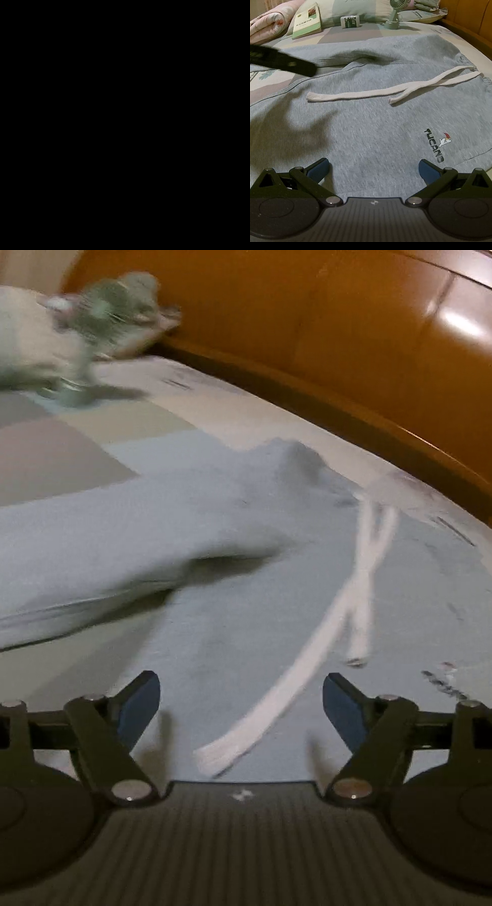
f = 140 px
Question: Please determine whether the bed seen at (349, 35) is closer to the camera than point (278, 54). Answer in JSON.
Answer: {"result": false}

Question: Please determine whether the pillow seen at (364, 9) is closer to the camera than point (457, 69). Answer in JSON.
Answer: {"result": false}

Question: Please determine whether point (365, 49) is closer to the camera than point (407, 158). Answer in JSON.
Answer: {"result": false}

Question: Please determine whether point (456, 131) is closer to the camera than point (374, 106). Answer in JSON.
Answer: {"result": true}

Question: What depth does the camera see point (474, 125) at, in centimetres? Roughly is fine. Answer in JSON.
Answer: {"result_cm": 17}

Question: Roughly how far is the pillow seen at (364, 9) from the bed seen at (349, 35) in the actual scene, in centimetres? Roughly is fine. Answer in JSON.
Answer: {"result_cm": 28}

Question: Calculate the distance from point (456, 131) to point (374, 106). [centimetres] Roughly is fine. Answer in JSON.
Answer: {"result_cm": 12}

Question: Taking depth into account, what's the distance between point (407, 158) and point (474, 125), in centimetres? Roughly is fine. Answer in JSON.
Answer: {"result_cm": 12}

